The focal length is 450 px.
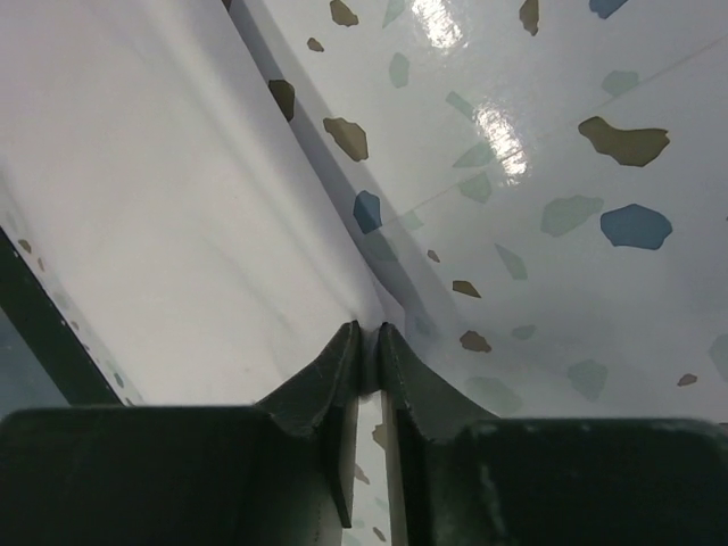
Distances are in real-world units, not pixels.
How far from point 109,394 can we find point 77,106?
28.3 cm

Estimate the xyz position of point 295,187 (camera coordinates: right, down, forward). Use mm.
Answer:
(-25, -30, 143)

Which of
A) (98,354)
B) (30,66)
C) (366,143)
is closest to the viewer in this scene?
(366,143)

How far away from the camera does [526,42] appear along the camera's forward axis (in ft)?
0.355

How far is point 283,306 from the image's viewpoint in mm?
174

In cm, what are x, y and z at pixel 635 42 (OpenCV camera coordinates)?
(5.7, -5.2, 9.7)

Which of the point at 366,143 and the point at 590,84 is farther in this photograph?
the point at 366,143

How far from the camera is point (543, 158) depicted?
11.7 centimetres

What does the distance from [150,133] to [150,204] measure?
0.095 ft

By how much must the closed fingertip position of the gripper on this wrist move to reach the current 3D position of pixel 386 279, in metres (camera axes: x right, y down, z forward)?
(0.006, -0.018, 0.015)

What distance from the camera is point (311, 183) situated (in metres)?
0.146

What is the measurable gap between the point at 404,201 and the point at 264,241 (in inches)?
2.12

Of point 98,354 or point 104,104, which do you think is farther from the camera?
point 98,354

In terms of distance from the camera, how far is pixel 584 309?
0.129 metres

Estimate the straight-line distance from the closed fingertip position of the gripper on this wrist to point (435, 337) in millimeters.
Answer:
28

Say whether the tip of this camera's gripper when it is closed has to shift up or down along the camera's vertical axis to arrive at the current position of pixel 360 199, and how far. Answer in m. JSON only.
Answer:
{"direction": "up", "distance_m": 0.046}

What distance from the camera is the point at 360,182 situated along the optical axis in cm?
15.2

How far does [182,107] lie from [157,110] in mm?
14

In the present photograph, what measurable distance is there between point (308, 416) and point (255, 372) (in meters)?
0.135

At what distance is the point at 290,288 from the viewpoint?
16.8 cm

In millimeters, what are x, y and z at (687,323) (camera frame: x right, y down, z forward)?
(82, 11, 115)

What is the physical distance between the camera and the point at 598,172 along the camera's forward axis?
112 millimetres

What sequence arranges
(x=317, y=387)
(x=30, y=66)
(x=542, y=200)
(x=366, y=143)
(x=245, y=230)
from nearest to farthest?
(x=317, y=387)
(x=542, y=200)
(x=366, y=143)
(x=245, y=230)
(x=30, y=66)

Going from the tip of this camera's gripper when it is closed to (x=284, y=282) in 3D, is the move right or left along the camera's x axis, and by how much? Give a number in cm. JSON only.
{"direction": "left", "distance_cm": 3.2}

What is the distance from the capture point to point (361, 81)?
0.446 ft

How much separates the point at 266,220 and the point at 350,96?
0.166 feet

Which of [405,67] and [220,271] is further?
[220,271]
